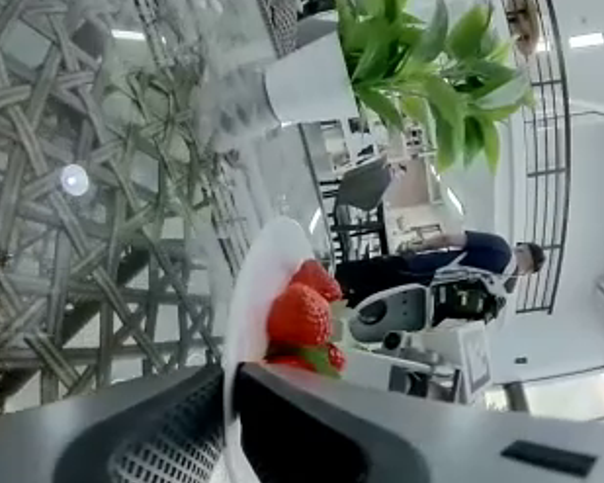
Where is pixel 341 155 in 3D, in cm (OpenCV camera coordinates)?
(64.3, -134.8, 462.4)

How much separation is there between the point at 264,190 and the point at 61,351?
0.252m

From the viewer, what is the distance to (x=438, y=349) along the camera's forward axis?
262mm

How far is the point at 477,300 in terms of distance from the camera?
1.492 m

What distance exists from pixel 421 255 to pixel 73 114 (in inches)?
65.23

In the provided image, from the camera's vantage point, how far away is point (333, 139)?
454.9cm

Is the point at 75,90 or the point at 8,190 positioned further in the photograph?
the point at 75,90

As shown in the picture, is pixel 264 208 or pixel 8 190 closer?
pixel 8 190

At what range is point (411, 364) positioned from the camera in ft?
0.738

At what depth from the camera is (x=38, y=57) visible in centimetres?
8.6

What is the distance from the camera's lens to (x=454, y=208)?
522.8cm

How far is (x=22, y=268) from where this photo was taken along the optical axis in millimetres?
82

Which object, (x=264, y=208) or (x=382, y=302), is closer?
(x=264, y=208)

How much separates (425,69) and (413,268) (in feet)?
4.720

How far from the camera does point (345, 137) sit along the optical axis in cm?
451.0

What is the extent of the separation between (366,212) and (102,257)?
1983mm

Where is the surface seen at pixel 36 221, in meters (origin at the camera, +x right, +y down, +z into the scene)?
(-0.107, -0.007, 0.090)
